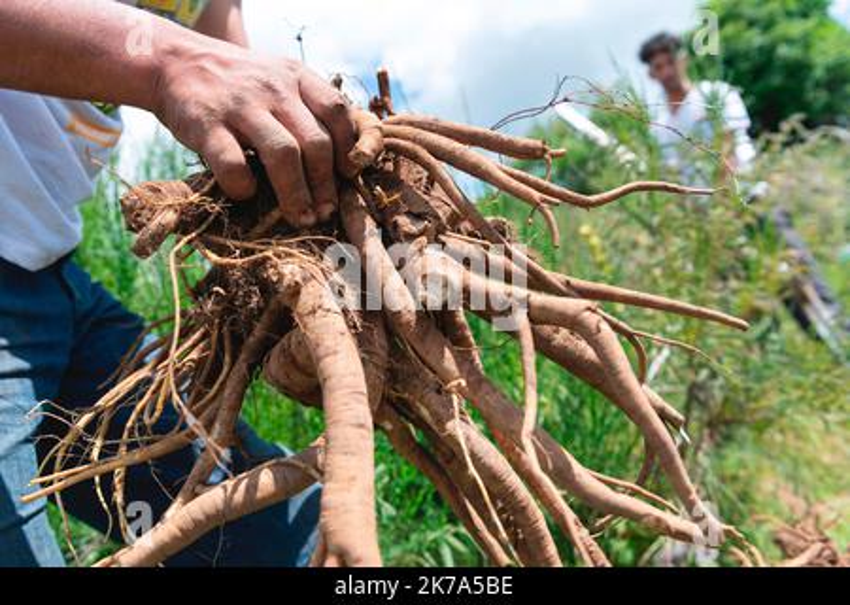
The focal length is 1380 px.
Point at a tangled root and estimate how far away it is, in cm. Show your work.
Pixel: (388, 358)
Edge pixels: (133, 358), (745, 324)
Size in pixels = √((745 − 133)² + (358 − 324)²) = 613 px
Actual size ≈ 42.0 cm
Distance from the camera = focal length × actual size ÷ size in pixels = 1380 × 42.0 ÷ 613 = 94.6 cm
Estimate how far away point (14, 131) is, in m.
1.06
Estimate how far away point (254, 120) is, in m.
0.88
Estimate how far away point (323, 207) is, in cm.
94.7
